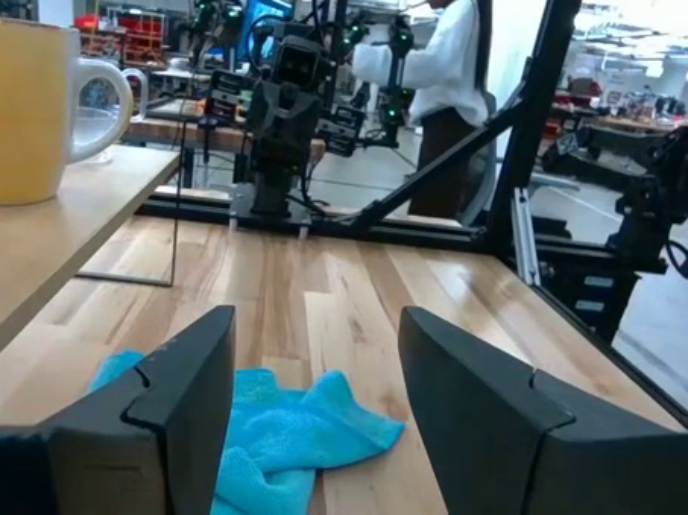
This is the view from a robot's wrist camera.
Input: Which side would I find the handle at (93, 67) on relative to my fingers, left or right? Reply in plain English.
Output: Relative to the gripper, the handle at (93, 67) is on the left.
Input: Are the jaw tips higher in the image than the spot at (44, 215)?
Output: No.
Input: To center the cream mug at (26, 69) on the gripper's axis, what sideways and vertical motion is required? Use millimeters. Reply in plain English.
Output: The in-plane displacement from the gripper axis to the cream mug at (26, 69) amounts to 147 millimeters to the left and 55 millimeters up.
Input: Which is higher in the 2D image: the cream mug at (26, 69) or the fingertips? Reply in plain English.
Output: In the 2D image, the cream mug at (26, 69) appears higher than the fingertips.
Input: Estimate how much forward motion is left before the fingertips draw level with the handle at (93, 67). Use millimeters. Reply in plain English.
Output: The forward offset of the handle at (93, 67) from the gripper's fingertips along the approach axis is 223 millimeters.
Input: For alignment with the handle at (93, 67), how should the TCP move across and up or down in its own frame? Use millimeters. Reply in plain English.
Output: The in-plane displacement from the gripper axis to the handle at (93, 67) amounts to 126 millimeters to the left and 55 millimeters up.
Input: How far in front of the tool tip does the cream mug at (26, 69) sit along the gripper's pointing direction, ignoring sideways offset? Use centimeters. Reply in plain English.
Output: Only counting the approach direction, the cream mug at (26, 69) is forward of the fingertip plane by 18.0 centimeters.
